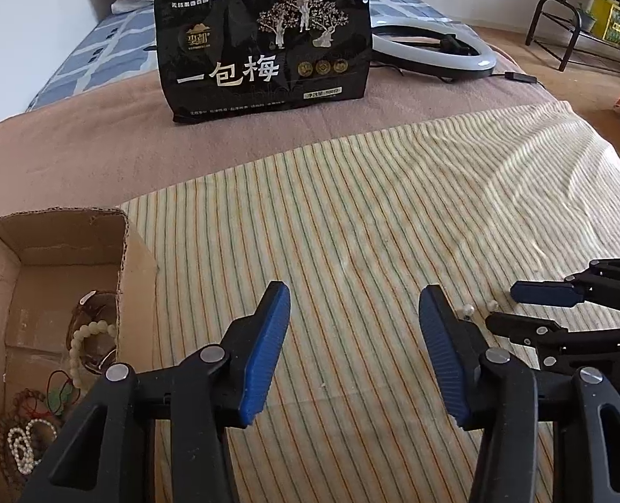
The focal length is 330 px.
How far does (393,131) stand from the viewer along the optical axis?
321 mm

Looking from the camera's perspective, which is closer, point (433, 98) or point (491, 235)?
point (491, 235)

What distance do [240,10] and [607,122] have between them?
1595 mm

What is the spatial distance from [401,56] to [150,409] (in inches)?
18.23

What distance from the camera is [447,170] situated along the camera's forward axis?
28.9 cm

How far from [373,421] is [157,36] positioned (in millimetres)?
384

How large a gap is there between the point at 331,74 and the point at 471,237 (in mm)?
230

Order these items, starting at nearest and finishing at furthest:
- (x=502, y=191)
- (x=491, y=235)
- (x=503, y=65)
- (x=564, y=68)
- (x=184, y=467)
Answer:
(x=184, y=467) < (x=491, y=235) < (x=502, y=191) < (x=503, y=65) < (x=564, y=68)

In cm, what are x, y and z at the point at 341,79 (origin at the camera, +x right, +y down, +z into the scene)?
(3.2, -19.3, 33.5)

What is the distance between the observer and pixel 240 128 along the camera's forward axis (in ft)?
1.093

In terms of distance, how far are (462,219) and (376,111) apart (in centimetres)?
17.2

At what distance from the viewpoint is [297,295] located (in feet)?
0.751

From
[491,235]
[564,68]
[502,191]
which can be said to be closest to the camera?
[491,235]

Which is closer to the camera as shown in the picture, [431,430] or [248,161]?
[431,430]

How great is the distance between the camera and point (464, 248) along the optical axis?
0.803 feet

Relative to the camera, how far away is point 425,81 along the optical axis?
39.4 cm

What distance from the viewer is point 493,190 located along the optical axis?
0.906ft

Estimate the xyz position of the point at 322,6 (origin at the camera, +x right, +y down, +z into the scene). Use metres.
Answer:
(0.006, -0.255, 0.279)

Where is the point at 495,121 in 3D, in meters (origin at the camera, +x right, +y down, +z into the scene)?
(0.228, -0.157, 0.339)

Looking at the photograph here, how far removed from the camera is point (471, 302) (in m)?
0.222

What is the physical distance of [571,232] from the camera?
24.9 cm

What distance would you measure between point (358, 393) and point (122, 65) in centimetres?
62.8

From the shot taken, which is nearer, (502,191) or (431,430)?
(431,430)
